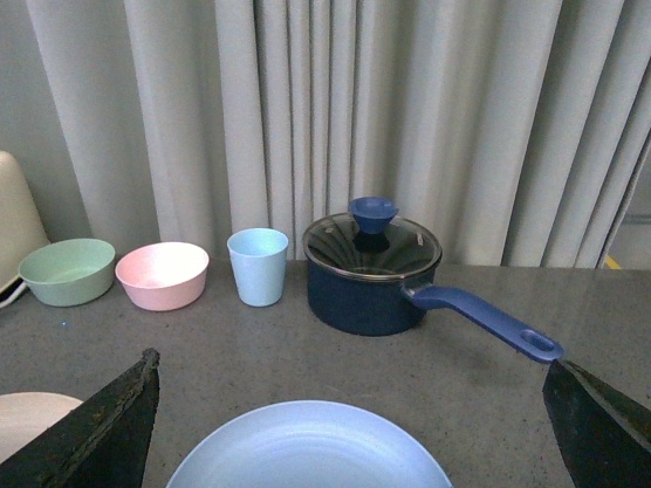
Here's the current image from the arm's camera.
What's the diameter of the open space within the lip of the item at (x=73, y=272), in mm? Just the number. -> 105
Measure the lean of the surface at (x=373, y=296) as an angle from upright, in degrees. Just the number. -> 8
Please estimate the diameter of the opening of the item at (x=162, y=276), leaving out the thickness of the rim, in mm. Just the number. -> 111
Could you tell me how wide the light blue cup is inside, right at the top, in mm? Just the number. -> 71
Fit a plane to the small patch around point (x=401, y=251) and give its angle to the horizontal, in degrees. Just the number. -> 6
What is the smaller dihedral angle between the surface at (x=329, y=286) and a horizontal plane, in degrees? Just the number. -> 84
